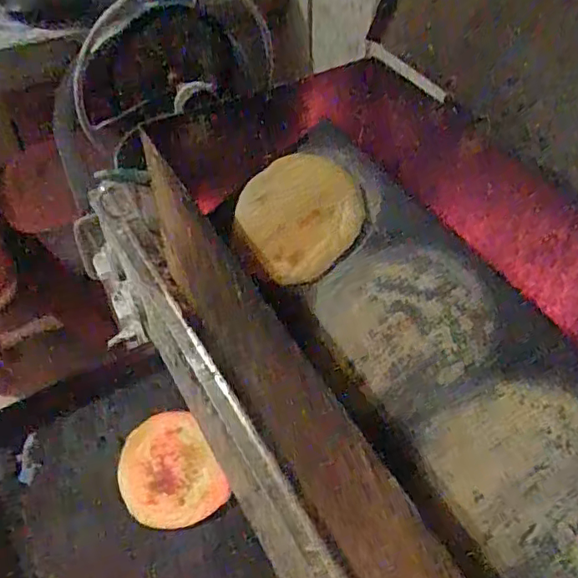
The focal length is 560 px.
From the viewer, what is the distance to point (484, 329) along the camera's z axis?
1.463 feet

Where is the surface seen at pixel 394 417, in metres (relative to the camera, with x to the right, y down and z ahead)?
(0.084, 0.102, 0.449)

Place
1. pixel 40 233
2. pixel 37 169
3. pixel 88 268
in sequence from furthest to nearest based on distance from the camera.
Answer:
1. pixel 40 233
2. pixel 37 169
3. pixel 88 268

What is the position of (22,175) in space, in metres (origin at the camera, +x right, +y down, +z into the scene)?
(-0.477, -0.203, 1.010)

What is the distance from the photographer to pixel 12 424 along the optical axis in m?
0.675

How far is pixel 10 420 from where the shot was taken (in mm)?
678

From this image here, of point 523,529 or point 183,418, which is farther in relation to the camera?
point 183,418

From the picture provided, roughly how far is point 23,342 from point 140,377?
0.710 metres

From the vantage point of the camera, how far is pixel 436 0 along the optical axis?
0.567 meters

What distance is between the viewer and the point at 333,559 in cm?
46.2

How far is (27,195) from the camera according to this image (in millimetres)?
1051

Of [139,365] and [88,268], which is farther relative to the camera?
[88,268]

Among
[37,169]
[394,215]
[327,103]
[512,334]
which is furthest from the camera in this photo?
[37,169]

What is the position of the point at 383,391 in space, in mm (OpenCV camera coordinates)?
(78, 84, 461)

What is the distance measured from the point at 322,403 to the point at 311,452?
44 mm

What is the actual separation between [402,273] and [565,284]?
150 mm

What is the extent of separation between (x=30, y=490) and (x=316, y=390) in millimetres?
371

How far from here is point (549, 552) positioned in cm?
37.0

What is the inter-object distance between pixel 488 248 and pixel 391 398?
21.7 centimetres

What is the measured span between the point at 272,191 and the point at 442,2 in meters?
0.258

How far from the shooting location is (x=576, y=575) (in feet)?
1.182

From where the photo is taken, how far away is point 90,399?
0.705 metres

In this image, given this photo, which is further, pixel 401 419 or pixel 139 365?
pixel 139 365
